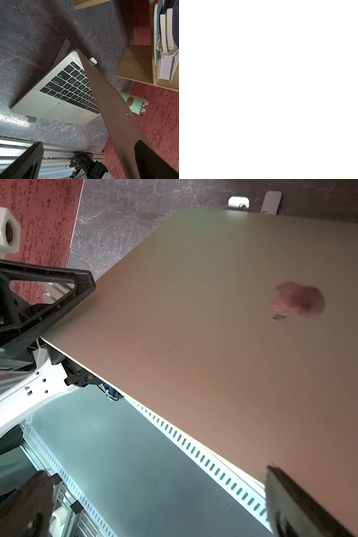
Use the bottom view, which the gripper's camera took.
Tell me the end-effector-frame translation to the laptop lid at (281, 358).
1: 0.069 m to the left, 0.022 m down and 0.056 m forward
2: 0.069 m to the left, 0.022 m up and 0.056 m forward
3: 0.069 m to the right, 0.022 m down and 0.056 m forward
4: 0.069 m to the right, 0.022 m up and 0.056 m forward

4

